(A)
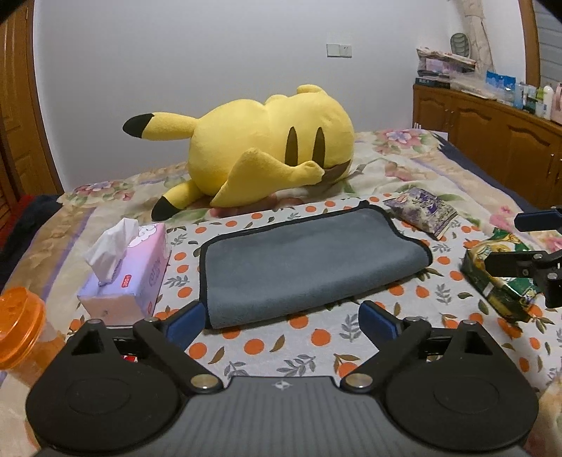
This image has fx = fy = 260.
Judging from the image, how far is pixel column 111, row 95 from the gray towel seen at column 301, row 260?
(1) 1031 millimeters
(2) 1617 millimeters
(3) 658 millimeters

(2) 1617 millimeters

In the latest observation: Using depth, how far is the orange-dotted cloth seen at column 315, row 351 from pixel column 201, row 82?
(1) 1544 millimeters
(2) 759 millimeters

(1) 1544 millimeters

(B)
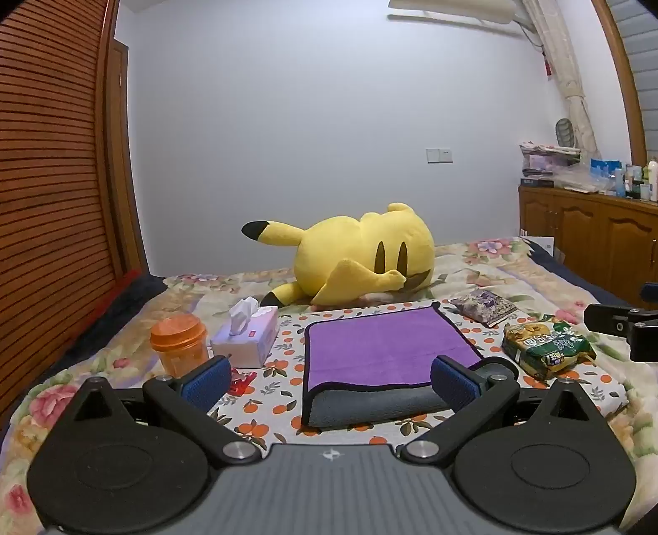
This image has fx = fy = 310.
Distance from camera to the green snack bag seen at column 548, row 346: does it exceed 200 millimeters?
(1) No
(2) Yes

(2) Yes

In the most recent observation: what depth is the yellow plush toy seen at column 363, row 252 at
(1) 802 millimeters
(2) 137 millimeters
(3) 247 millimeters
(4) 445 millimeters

(1) 802 millimeters

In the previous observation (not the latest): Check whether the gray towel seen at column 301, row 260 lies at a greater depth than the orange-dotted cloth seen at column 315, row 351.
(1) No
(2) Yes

(2) Yes

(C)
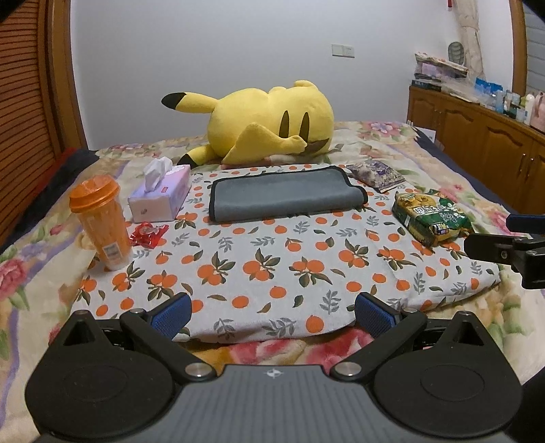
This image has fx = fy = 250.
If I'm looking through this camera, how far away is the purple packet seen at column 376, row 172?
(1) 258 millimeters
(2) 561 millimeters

(2) 561 millimeters

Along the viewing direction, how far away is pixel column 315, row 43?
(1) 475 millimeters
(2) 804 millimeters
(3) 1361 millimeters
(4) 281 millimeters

(3) 1361 millimeters

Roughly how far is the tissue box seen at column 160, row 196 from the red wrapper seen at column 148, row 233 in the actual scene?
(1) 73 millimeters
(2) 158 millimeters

(1) 73 millimeters

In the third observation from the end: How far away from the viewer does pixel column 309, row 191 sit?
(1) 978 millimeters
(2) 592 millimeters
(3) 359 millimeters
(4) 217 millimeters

(2) 592 millimeters

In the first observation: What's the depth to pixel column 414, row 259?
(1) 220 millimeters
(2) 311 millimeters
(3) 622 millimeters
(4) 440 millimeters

(2) 311 millimeters

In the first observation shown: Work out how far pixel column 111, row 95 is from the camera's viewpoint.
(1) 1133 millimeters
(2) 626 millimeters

(1) 1133 millimeters

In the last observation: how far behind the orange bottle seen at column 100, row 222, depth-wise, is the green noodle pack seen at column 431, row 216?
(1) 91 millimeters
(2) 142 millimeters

(1) 91 millimeters

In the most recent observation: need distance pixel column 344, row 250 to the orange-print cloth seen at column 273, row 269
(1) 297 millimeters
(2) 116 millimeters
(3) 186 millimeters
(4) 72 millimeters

(2) 116 millimeters

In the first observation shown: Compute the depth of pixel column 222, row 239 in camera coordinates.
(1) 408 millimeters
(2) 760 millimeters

(1) 408 millimeters

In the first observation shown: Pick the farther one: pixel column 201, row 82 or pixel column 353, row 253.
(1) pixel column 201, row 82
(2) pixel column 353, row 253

(1) pixel column 201, row 82

